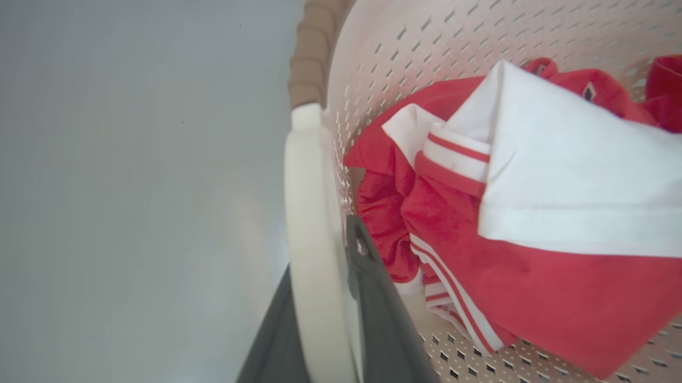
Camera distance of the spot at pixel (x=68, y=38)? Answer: 34.7 cm
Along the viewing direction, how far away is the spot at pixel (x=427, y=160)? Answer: 13.4 cm
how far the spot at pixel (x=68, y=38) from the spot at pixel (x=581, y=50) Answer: 59.9 cm
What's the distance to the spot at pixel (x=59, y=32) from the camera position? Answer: 34.7 cm
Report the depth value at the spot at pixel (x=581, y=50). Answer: 16.7 cm
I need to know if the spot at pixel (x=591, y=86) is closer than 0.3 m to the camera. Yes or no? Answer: yes
